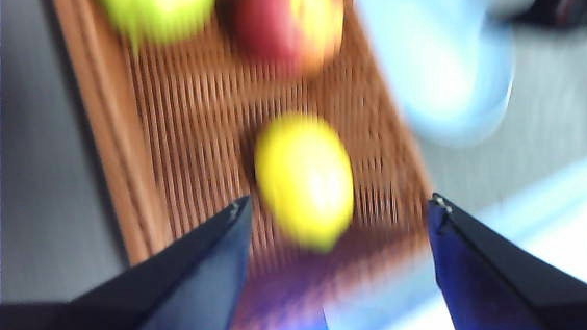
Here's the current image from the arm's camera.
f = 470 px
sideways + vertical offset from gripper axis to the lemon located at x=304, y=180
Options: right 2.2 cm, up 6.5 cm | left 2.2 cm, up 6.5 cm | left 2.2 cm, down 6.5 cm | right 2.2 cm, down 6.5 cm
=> left 2.2 cm, down 6.5 cm
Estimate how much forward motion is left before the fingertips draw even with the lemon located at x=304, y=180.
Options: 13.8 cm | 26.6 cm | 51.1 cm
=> 13.8 cm
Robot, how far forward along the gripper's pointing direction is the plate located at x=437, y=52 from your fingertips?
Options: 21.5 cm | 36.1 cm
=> 36.1 cm
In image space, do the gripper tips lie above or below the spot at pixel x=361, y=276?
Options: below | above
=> above
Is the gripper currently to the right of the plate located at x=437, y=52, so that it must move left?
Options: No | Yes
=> No
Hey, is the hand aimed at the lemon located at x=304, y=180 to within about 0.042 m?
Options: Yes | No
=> No
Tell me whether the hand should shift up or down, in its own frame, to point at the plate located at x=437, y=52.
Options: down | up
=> down
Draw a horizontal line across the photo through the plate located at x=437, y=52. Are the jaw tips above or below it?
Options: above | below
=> below
